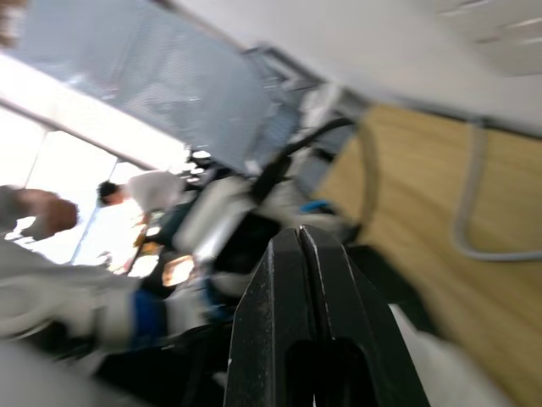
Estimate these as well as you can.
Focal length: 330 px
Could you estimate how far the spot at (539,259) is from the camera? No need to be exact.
29cm
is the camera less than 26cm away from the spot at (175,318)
no
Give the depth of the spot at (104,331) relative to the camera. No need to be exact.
32cm
